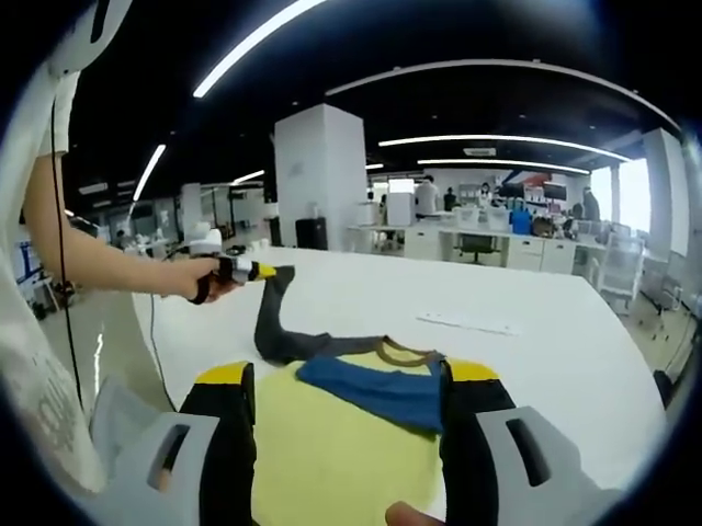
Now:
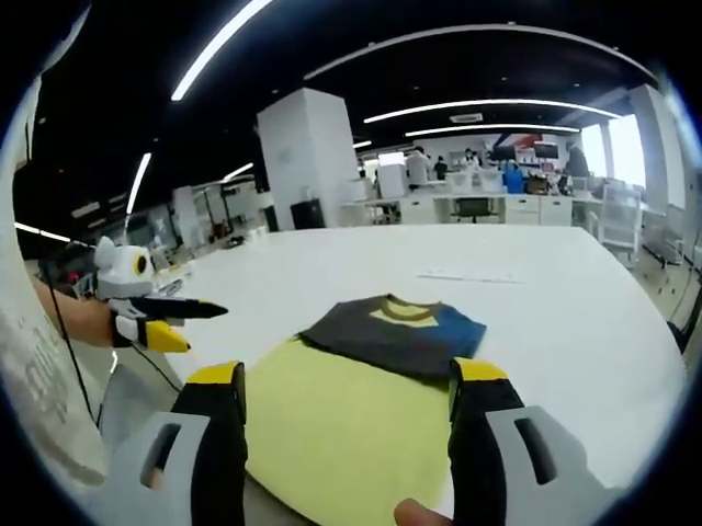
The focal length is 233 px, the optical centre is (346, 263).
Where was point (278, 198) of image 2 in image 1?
[284, 211]
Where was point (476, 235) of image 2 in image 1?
[477, 278]
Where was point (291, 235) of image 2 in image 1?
[293, 252]
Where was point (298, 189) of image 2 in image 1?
[306, 204]
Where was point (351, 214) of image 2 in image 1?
[355, 236]
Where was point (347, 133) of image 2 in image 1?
[361, 153]
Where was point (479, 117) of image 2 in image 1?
[492, 152]
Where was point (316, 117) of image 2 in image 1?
[332, 134]
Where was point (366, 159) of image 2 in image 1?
[376, 181]
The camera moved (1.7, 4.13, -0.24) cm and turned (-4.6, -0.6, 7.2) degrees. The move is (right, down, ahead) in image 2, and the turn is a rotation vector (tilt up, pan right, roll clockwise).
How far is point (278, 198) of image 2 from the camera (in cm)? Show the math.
Match in image 1: (284, 211)
Lens distortion: small
Without the rotation = (284, 211) rotated by (4.6, 0.6, -7.2) degrees = (278, 199)
Parallax in y = 199 − 198 = 1 px, too small to triangulate
Depth by eye ≈ 343.2 cm
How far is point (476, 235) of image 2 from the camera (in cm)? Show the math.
Match in image 1: (477, 278)
Lens distortion: too large to triangulate
Depth by eye ≈ 85.0 cm
